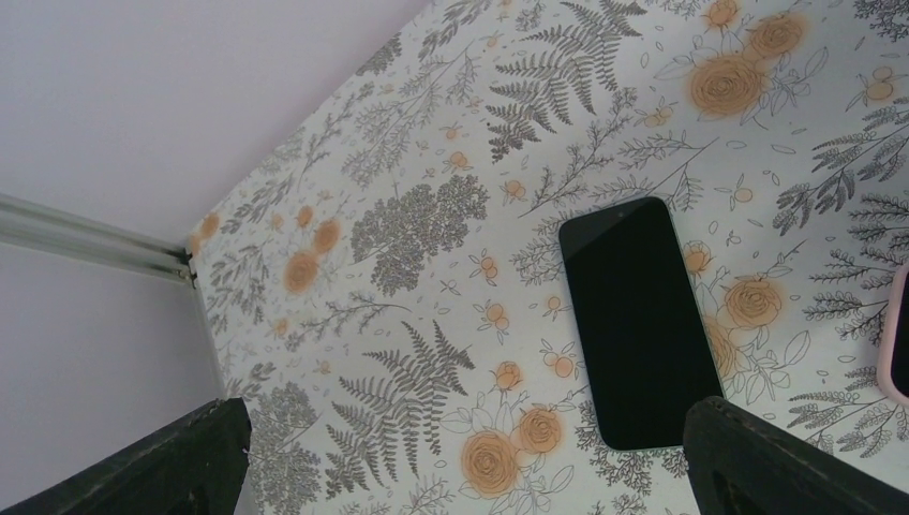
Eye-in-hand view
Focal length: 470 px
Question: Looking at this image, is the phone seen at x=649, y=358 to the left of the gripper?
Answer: No.

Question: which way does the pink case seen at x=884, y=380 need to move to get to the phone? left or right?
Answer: left

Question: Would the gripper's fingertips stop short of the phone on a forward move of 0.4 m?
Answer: No.

